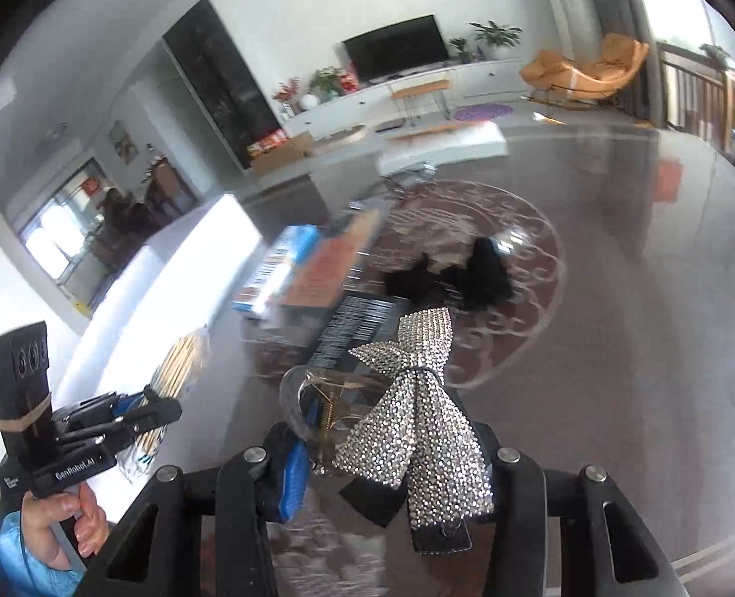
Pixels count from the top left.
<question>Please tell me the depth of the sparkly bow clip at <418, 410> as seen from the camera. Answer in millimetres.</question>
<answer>Estimated at 89 mm.</answer>
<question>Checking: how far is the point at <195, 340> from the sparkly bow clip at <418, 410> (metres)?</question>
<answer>Somewhere around 0.176 m.</answer>
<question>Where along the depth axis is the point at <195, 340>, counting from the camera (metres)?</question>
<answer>Somewhere near 0.195 m.</answer>
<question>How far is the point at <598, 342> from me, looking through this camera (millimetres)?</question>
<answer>About 171 mm.</answer>
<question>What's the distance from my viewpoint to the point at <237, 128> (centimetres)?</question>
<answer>Roughly 304.9 cm.</answer>
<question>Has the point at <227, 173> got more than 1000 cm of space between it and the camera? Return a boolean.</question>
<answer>false</answer>
